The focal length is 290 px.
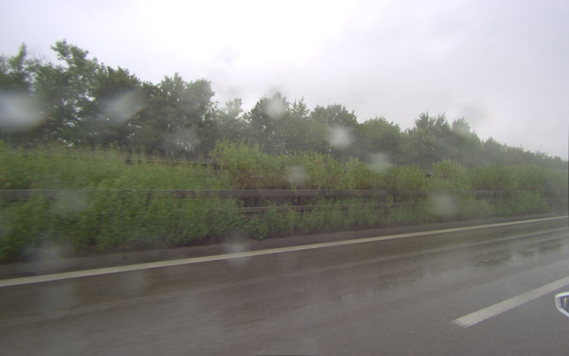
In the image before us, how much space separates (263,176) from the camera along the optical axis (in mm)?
7890

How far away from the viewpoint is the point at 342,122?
1602 inches

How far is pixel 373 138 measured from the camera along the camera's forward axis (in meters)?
41.0

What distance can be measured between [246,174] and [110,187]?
3354 mm

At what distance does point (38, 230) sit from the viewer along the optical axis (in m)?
4.95

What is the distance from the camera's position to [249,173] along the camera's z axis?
24.9ft

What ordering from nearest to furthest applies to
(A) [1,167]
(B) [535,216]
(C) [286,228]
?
1. (A) [1,167]
2. (C) [286,228]
3. (B) [535,216]

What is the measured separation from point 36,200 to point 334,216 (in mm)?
6475

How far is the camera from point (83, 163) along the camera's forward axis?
6.35m

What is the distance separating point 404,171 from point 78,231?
9.54 metres

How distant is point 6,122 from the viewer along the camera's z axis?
21.2m

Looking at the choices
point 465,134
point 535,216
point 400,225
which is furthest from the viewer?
point 465,134

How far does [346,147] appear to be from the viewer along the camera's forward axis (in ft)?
123

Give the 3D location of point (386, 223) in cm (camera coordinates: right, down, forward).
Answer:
(312, 131, 913)

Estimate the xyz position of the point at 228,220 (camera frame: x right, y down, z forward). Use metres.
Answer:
(-1.33, 0.88, 6.61)

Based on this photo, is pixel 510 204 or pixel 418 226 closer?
pixel 418 226

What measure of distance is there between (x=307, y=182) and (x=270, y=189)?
140 cm

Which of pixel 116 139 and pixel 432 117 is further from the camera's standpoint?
pixel 432 117

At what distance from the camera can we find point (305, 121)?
35222 mm

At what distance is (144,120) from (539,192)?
91.5 feet

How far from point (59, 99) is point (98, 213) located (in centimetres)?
2450

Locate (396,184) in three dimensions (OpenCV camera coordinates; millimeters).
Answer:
(3638, 144, 9701)
